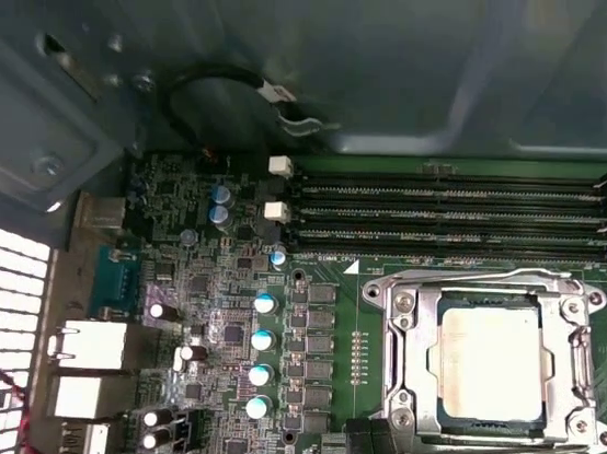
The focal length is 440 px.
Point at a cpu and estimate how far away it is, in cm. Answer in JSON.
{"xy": [490, 364], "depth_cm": 17.0}
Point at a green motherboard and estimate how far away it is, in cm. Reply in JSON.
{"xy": [215, 329], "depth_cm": 18.3}
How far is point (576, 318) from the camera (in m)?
0.18
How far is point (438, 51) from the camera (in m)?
0.14
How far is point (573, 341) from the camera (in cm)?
17.4
